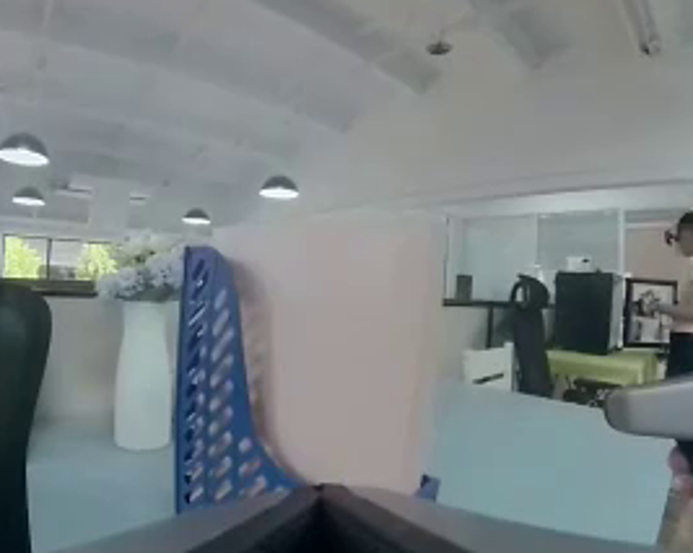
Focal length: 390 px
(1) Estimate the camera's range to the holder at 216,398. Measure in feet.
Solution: 1.1 ft
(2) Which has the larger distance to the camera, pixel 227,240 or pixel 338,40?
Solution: pixel 338,40
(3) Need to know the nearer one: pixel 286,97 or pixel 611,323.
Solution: pixel 611,323
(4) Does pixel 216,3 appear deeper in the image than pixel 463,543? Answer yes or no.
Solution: yes
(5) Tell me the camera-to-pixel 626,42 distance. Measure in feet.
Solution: 9.9 ft
